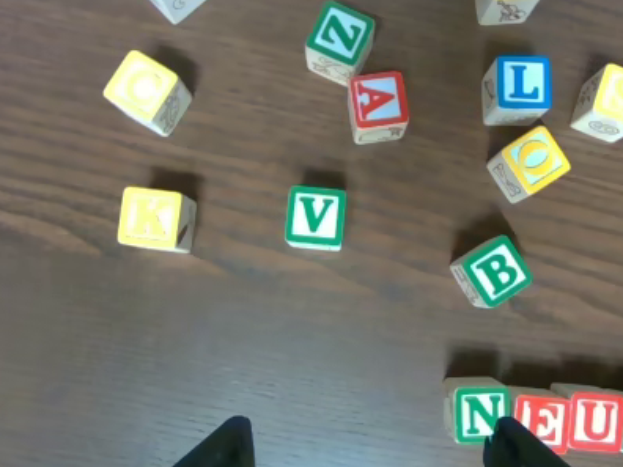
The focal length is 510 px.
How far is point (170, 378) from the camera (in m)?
0.290
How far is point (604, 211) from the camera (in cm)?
31.2
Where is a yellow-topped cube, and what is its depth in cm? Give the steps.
Location: (145, 90)
Opposite edges: (133, 116), (166, 68)
Size in pixels = √((166 - 133)² + (116 - 68)²) = 58 px
Actual size ≈ 3.1 cm
Distance from the camera = focal length · actual size / size in pixels = 510 · 3.1 / 58 = 27.3 cm
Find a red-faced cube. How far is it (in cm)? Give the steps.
Location: (379, 102)
Opposite edges: (374, 74), (382, 141)
Size in pixels = √((382 - 374)² + (141 - 74)²) = 67 px
Actual size ≈ 3.6 cm
Distance from the camera = focal length · actual size / size in pixels = 510 · 3.6 / 67 = 27.4 cm
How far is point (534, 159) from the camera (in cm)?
27.9
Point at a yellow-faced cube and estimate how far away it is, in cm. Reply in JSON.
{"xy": [609, 113], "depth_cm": 28.4}
